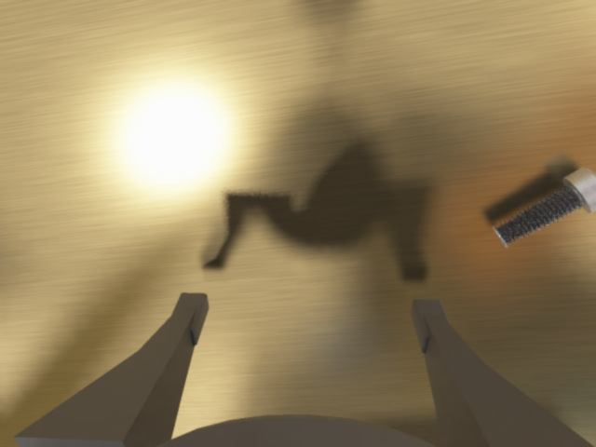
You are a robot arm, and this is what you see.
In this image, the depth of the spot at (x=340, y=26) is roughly 10.4 cm.
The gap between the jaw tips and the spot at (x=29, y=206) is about 10.3 cm.
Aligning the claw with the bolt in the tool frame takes 7.0 cm right and 3.9 cm up.
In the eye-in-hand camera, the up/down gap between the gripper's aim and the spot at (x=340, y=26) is 8.5 cm up.
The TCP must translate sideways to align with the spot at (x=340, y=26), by 0.7 cm right.
